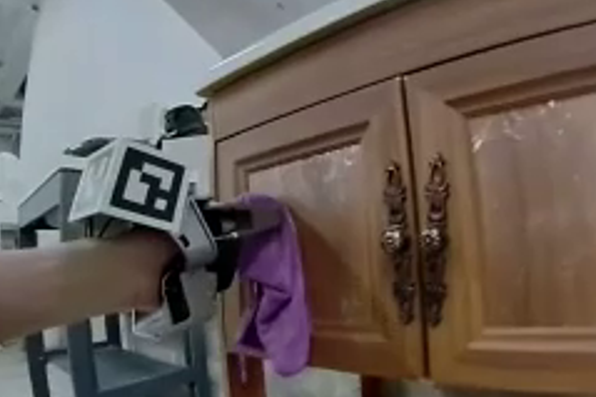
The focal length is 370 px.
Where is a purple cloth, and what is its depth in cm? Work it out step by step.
Pixel: (275, 330)
Endpoints: (271, 365), (280, 203)
Apparent size = sqrt((280 - 271)^2 + (365 - 203)^2) = 162 px
Real size: about 18.3 cm
Distance from the camera = focal length * real size / apparent size = 370 * 18.3 / 162 = 41.8 cm
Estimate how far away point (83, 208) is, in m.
0.27
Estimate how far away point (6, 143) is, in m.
4.22
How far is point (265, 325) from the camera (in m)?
0.41
